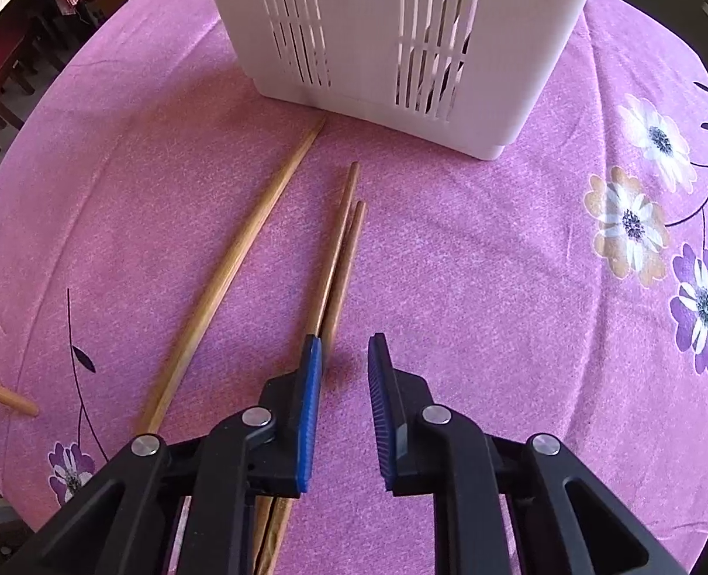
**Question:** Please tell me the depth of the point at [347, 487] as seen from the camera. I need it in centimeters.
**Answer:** 12.4

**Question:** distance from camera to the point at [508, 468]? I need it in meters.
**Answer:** 0.070

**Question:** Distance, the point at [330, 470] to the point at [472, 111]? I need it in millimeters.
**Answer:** 148

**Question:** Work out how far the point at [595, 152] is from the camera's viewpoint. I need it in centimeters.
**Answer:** 15.3

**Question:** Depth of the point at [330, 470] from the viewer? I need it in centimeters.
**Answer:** 12.6

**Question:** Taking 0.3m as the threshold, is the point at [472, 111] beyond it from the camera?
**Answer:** no

